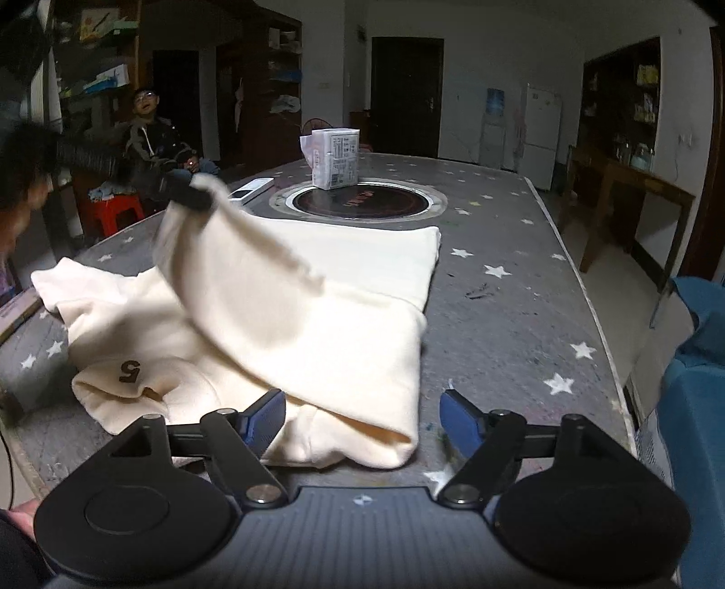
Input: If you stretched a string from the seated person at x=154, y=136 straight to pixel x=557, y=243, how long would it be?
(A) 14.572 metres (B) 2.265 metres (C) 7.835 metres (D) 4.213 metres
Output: (B) 2.265 metres
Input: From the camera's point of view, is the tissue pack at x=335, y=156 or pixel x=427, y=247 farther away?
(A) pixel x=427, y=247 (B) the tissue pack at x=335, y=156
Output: (B) the tissue pack at x=335, y=156
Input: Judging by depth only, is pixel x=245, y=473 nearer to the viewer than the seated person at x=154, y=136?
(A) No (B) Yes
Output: (B) Yes
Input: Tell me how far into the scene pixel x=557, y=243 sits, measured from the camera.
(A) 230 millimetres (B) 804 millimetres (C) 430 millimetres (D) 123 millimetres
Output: (C) 430 millimetres
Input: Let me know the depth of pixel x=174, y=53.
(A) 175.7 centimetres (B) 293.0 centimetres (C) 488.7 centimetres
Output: (B) 293.0 centimetres
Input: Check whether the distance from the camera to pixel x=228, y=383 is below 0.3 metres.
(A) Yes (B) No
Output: (A) Yes
